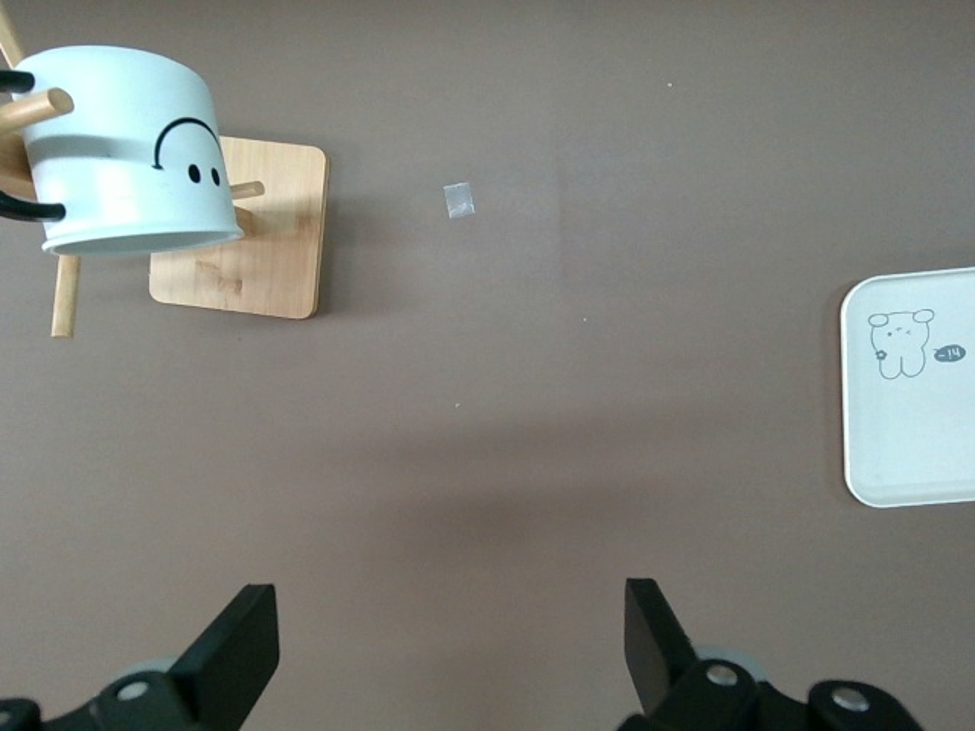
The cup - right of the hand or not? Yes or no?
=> no
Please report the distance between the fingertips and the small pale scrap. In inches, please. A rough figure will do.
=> 18 inches
